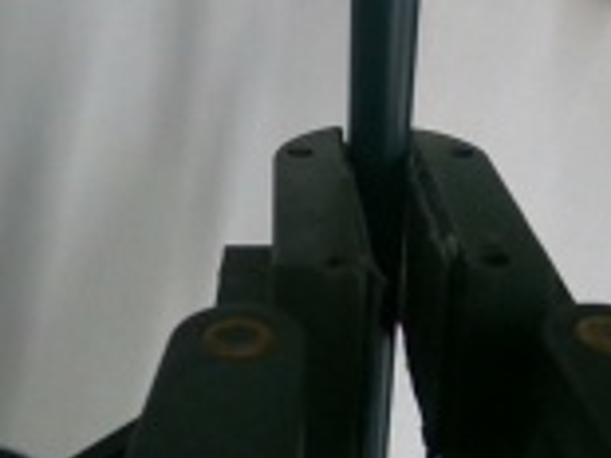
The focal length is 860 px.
<question>How far does the camera sit from the spot at pixel (305, 302) in meters?</question>
<answer>0.078 m.</answer>
<question>Let me know the depth of the spot at pixel (317, 313). Measure in meters.</question>
<answer>0.078 m.</answer>
<question>Guess how far the spot at pixel (463, 49) is from the lens. Measure in meters.</question>
<answer>0.205 m.</answer>
<question>Need depth of the spot at pixel (490, 396) from the camera. Measure in meters.</question>
<answer>0.076 m.</answer>
<question>What distance separates the spot at pixel (25, 377) from the camera in meters?</question>
<answer>0.122 m.</answer>
<question>How much distance separates the camera from the spot at pixel (250, 1) in meters?</question>
<answer>0.141 m.</answer>
<question>From the camera's point of view, is the spot at pixel (9, 104) more than 0.3 m away? Answer yes or no.</question>
<answer>No.</answer>
